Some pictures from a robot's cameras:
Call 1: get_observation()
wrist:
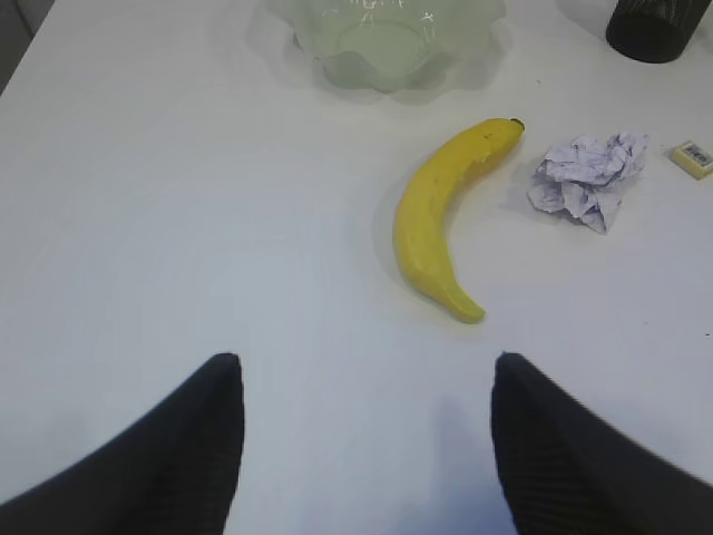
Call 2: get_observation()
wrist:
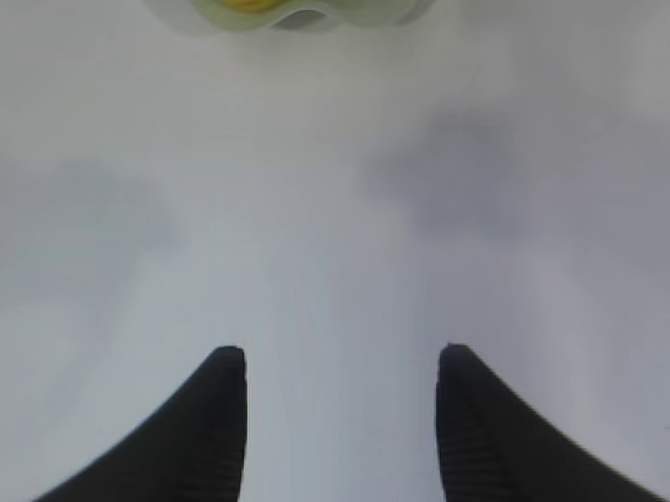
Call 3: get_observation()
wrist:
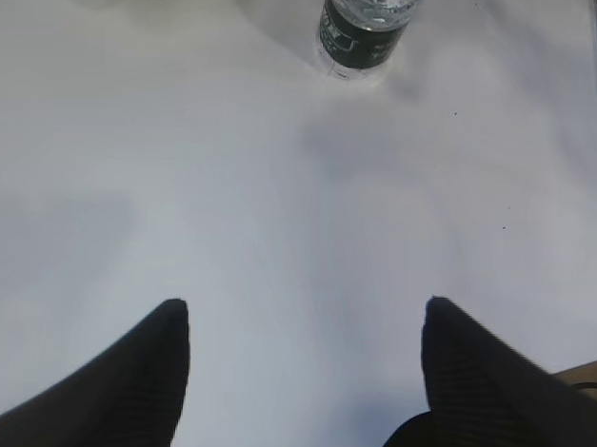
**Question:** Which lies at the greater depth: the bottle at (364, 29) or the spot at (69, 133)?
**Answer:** the spot at (69, 133)

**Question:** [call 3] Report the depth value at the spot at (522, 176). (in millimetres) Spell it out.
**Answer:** three hundred eighty-two millimetres

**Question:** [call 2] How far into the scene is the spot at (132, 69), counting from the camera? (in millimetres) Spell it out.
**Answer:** three hundred twenty-six millimetres

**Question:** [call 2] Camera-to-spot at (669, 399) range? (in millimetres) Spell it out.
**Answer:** three hundred twenty millimetres

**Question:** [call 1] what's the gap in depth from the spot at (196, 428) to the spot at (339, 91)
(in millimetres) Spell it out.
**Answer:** four hundred twenty-five millimetres

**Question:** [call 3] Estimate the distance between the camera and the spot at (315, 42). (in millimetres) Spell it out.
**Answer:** three hundred seventy-eight millimetres

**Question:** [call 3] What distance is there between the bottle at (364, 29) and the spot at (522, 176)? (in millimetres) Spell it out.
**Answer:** one hundred eighty-four millimetres

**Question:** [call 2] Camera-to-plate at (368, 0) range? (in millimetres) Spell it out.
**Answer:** three hundred thirty-five millimetres

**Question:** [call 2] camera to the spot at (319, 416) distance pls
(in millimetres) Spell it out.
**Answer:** three hundred eleven millimetres

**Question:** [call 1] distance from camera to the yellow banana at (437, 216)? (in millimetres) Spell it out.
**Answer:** three hundred eighty-seven millimetres

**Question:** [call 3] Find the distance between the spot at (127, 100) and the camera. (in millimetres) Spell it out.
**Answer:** three hundred fifty-seven millimetres

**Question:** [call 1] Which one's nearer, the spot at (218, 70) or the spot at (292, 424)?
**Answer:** the spot at (292, 424)

